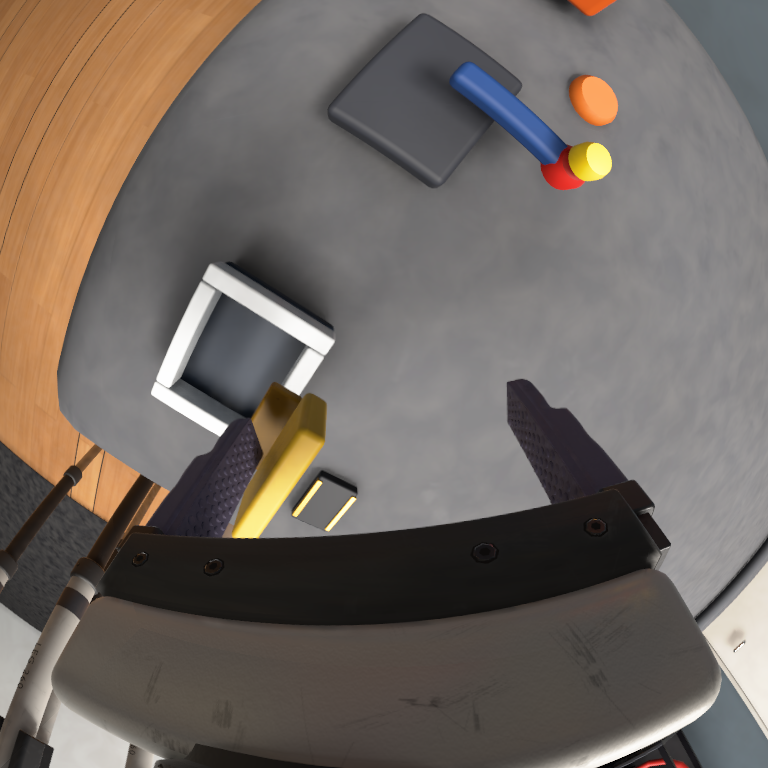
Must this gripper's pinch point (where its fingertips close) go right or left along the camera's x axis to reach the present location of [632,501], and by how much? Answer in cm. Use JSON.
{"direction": "right", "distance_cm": 6.1}

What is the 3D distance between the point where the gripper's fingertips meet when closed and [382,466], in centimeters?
16.5

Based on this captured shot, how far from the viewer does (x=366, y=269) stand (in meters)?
0.245

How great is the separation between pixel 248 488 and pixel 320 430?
64 mm

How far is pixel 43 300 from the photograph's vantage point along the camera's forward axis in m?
0.899

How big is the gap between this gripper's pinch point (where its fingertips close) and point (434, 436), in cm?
15.9

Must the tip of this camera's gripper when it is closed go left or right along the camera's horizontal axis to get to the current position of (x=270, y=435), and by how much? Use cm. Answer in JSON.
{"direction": "left", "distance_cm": 5.6}

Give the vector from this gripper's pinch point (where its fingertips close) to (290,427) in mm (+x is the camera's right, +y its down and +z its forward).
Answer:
(-37, 3, -3)

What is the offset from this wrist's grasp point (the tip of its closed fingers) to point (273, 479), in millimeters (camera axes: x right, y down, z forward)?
(-42, 23, -16)

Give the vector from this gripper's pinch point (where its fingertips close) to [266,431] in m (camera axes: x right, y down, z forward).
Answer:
(-0.058, 0.009, 0.025)

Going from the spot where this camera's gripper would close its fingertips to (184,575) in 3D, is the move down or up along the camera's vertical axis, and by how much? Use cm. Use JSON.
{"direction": "down", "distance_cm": 2.2}

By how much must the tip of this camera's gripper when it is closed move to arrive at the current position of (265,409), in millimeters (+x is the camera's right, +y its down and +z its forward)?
(-56, -3, 21)

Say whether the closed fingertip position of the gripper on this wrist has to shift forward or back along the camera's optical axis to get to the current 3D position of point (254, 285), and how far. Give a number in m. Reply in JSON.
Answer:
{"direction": "forward", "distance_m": 0.051}

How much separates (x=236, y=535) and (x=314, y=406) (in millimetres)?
71

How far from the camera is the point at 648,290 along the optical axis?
0.275 metres

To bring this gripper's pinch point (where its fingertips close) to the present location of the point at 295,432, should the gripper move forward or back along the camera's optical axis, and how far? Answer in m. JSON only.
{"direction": "back", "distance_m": 0.019}

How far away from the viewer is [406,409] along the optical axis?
28.9cm

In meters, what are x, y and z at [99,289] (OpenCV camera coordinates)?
(-0.231, -0.077, 0.221)

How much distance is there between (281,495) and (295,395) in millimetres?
54

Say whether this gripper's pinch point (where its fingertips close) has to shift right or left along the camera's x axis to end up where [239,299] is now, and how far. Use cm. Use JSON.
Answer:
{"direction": "left", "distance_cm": 8.2}
